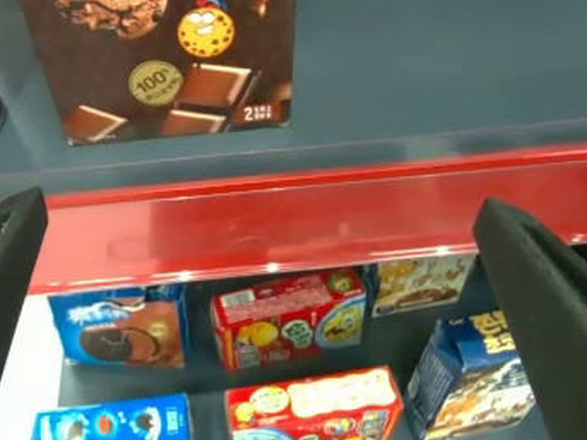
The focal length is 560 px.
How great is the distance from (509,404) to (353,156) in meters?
0.372

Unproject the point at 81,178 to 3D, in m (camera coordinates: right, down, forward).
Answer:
(-0.079, -0.015, 0.200)

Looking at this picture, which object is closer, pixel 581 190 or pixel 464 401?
pixel 581 190

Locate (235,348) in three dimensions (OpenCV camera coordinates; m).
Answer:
(-0.057, 0.124, 0.533)

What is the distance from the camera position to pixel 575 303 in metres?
0.098

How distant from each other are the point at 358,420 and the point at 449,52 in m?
0.322

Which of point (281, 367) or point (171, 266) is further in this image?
point (281, 367)

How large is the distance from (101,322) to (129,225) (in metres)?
0.358

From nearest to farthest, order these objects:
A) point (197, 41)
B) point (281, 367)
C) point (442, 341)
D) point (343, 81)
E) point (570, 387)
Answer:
point (570, 387)
point (197, 41)
point (343, 81)
point (442, 341)
point (281, 367)

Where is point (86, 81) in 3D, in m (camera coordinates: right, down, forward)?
(-0.072, -0.048, 0.188)

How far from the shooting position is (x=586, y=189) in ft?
0.740

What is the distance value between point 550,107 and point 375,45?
0.251ft

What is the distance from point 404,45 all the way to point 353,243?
0.327 feet

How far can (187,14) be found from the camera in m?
0.178

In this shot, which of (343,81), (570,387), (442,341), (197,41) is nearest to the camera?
(570,387)

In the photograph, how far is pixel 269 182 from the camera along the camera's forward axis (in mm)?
203

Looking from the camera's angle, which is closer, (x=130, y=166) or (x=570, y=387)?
(x=570, y=387)

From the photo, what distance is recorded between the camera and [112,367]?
0.552m

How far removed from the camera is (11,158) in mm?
202

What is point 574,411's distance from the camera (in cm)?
9.6

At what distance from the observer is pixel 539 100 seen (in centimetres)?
23.6

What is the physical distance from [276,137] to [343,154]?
0.026 metres

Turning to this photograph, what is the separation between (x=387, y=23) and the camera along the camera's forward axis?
27.5 cm
